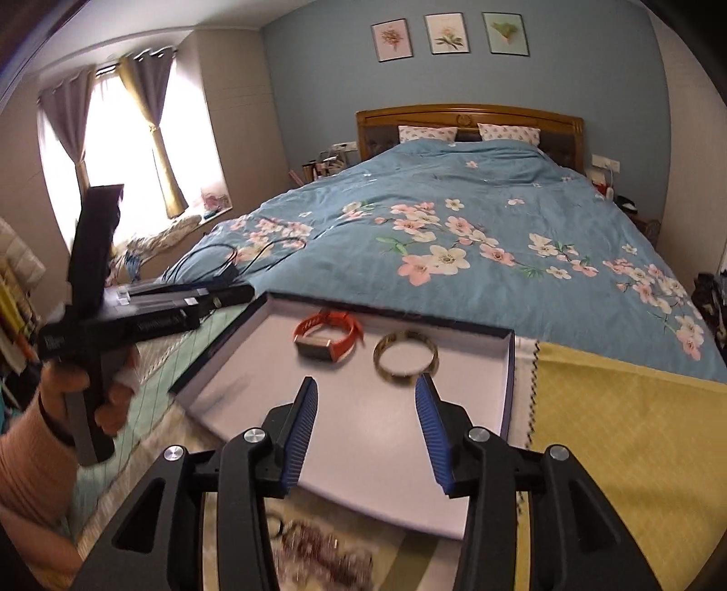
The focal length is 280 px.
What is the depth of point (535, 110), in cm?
128.3
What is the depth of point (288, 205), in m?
1.145
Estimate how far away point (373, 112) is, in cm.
186.9
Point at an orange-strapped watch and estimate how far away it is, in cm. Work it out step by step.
Pixel: (314, 348)
Edges: (298, 352), (358, 321)
Span in the image = √((358 − 298)² + (352 − 321)²) = 68 px
Real span ≈ 7.0 cm
Distance from the camera = focal length × real span / span in the image = 280 × 7.0 / 68 = 28.8 cm
